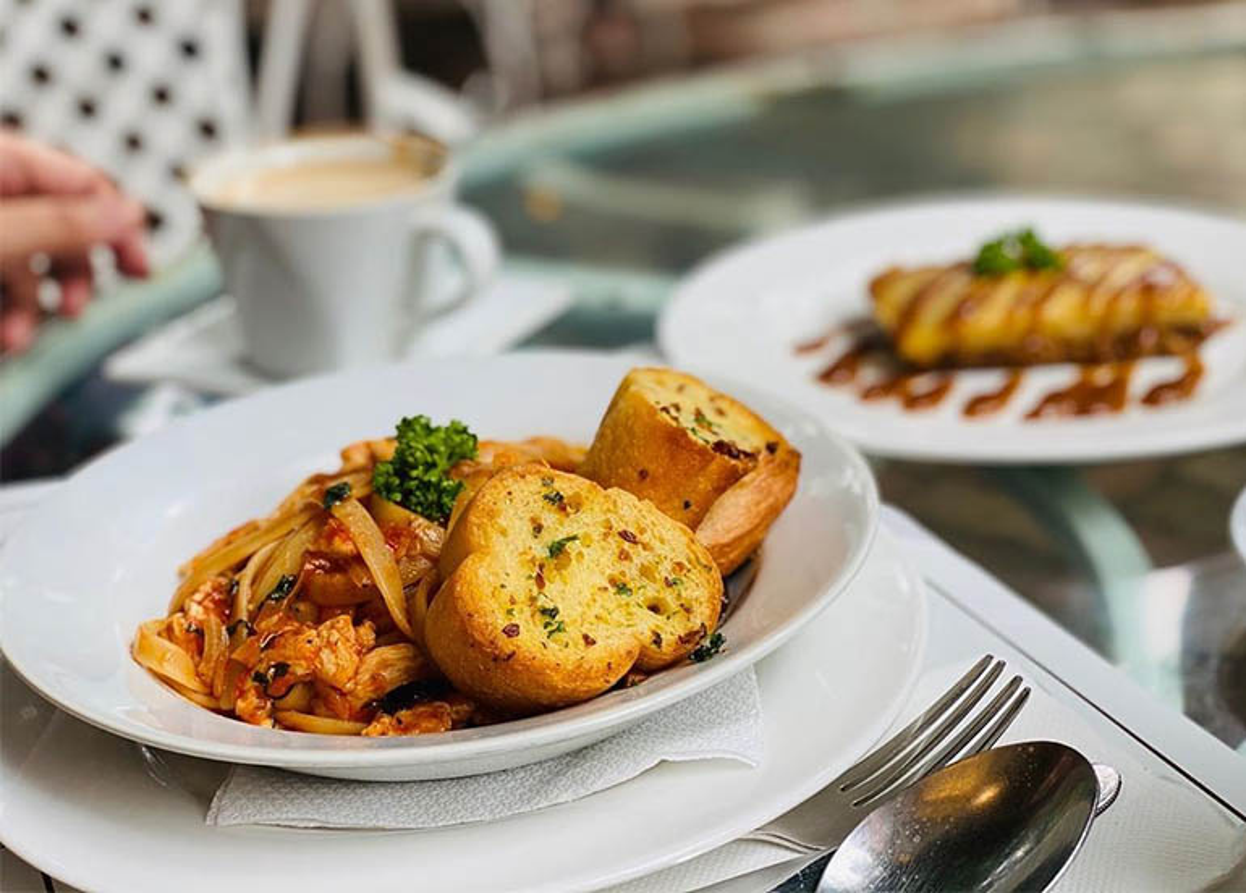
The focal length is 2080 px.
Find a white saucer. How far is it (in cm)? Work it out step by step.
Location: (227, 369)
Edge pixels: (104, 366), (573, 298)
Size in the image = √((573 − 104)² + (366 − 298)²) = 474 px
Physical size ≈ 18.3 cm
Depth = focal length × physical size ÷ size in the image = 2080 × 18.3 ÷ 474 = 80.3 cm
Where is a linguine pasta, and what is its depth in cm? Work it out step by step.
Location: (326, 607)
Edge pixels: (180, 694), (578, 448)
Size in the image = √((578 − 180)² + (694 − 448)²) = 468 px
Physical size ≈ 12.3 cm
Depth = focal length × physical size ÷ size in the image = 2080 × 12.3 ÷ 468 = 54.7 cm
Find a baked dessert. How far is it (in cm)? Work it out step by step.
Location: (1041, 304)
Edge pixels: (876, 311), (1209, 301)
Size in the image = √((1209 − 876)² + (311 − 301)²) = 333 px
Physical size ≈ 13.0 cm
Depth = focal length × physical size ÷ size in the image = 2080 × 13.0 ÷ 333 = 81.2 cm
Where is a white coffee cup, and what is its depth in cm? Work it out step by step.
Location: (339, 245)
Edge pixels: (212, 241), (497, 245)
Size in the image = √((497 − 212)² + (245 − 241)²) = 285 px
Physical size ≈ 10.6 cm
Depth = focal length × physical size ÷ size in the image = 2080 × 10.6 ÷ 285 = 77.4 cm
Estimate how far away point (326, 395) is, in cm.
63.8
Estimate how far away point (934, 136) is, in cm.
105.9
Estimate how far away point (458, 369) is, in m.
0.648
